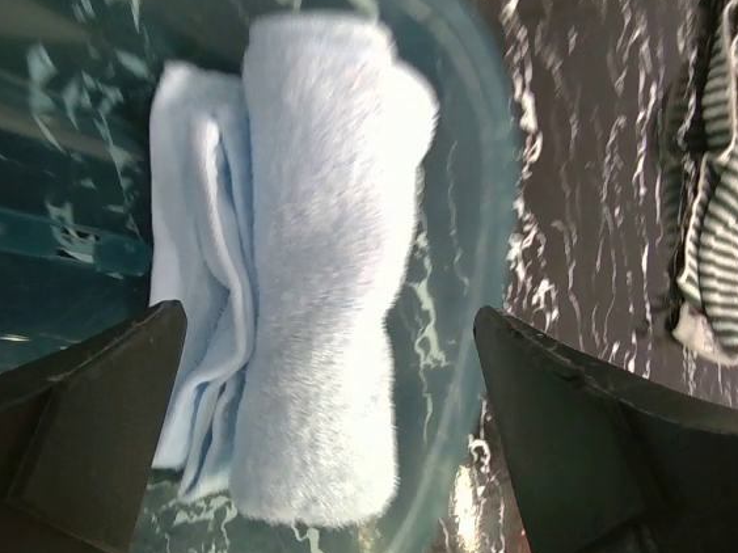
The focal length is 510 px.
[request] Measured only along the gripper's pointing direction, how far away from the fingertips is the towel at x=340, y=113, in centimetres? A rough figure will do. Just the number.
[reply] 7
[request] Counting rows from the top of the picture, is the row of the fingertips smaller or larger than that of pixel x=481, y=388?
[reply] smaller
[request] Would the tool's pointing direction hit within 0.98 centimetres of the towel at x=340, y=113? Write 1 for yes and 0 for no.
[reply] 0
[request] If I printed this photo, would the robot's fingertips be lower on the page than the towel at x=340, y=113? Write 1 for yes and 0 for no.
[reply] 1
